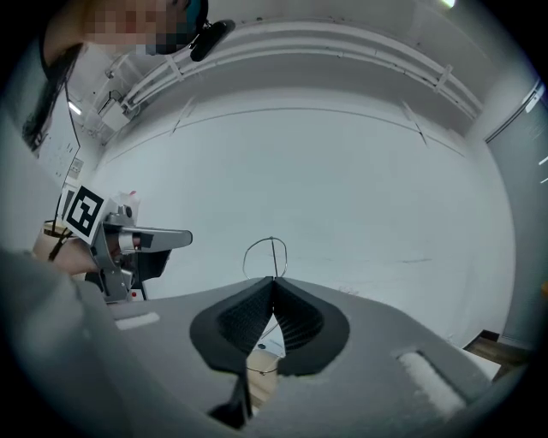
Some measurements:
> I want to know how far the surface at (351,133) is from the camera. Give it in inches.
27.4 in
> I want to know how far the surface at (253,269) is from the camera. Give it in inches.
23.1 in
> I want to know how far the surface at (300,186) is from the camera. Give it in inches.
25.8 in
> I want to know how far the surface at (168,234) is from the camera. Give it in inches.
5.6 in
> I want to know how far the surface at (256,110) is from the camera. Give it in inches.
33.9 in
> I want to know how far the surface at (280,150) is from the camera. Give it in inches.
28.7 in
